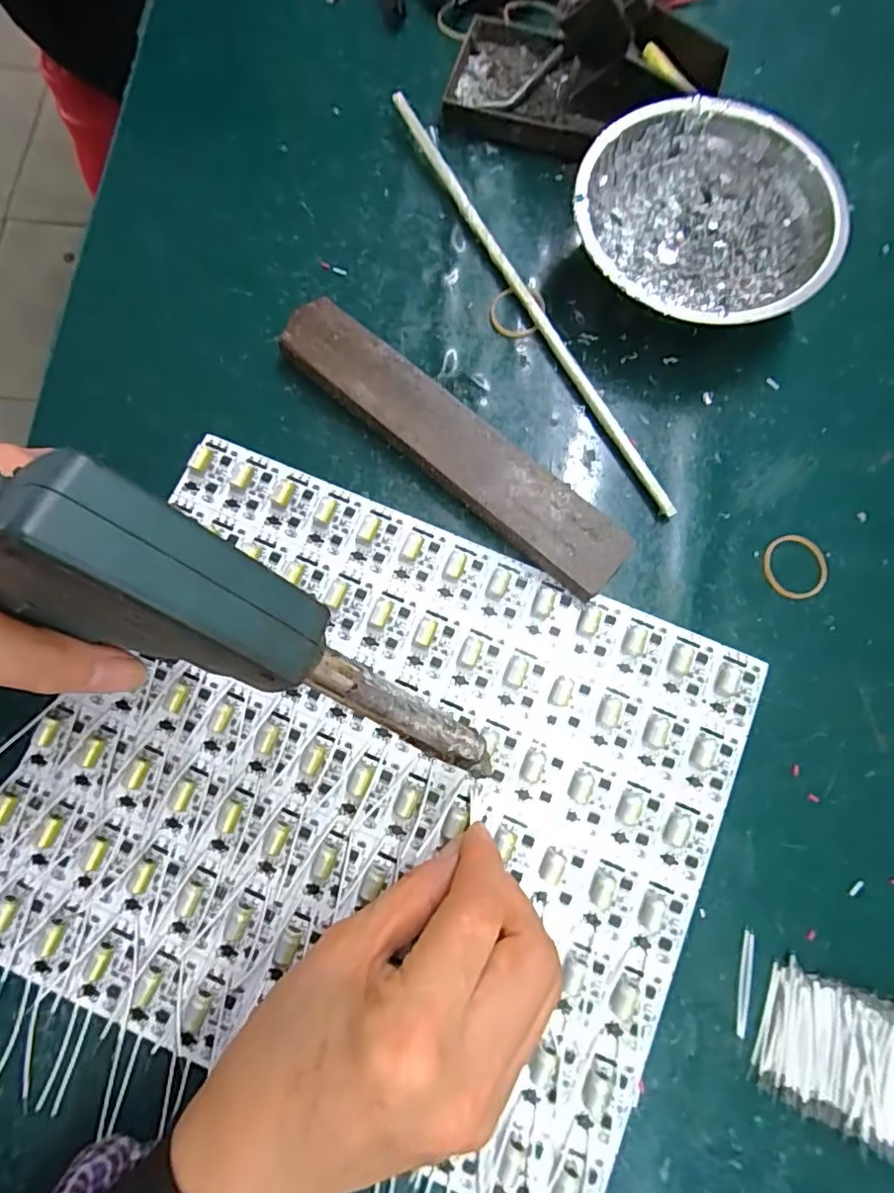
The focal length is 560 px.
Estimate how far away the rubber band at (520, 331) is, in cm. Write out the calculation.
Edges: (489, 309), (543, 309)
Real size ≈ 2.8 cm
Size in the image = 543 − 489 = 54 px
Distance from the camera = focal length × real size / size in the image = 560 × 2.8 / 54 = 29.0 cm
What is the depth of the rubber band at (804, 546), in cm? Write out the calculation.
Edges: (761, 567), (828, 567)
Real size ≈ 3.2 cm
Size in the image = 828 − 761 = 67 px
Distance from the camera = focal length × real size / size in the image = 560 × 3.2 / 67 = 26.7 cm
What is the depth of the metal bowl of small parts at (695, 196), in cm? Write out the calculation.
Edges: (571, 208), (849, 208)
Real size ≈ 13.9 cm
Size in the image = 849 − 571 = 278 px
Distance from the camera = focal length × real size / size in the image = 560 × 13.9 / 278 = 28.0 cm
